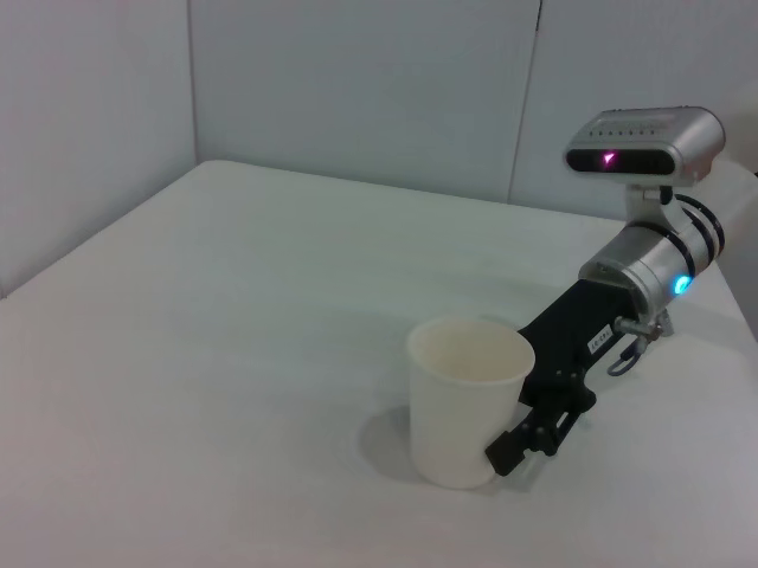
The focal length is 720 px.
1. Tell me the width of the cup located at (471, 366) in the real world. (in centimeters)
Just about 6.0 centimeters.
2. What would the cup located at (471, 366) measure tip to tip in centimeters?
It's 9.8 centimeters long.
